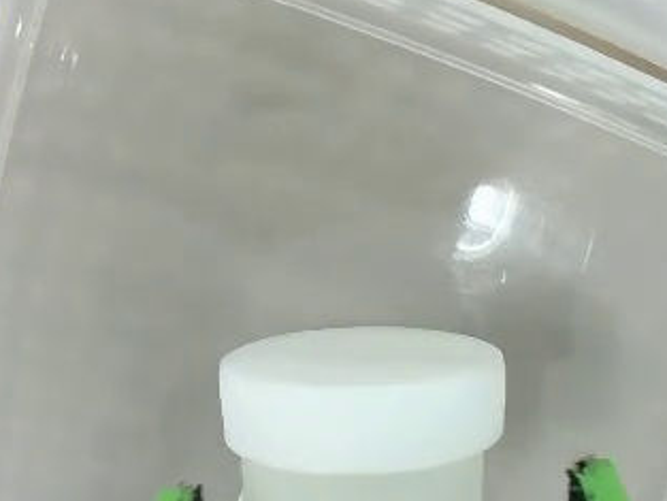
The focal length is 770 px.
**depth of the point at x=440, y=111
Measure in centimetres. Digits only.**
15

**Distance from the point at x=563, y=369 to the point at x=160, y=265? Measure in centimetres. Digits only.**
9

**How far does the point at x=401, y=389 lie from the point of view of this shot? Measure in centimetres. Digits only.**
12

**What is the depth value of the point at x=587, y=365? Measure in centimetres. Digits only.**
17

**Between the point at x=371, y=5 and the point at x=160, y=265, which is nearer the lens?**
point at x=371, y=5

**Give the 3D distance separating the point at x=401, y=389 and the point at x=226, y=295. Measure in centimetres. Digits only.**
6

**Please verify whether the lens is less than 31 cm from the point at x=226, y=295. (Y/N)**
Y

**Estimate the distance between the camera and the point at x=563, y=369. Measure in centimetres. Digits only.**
17

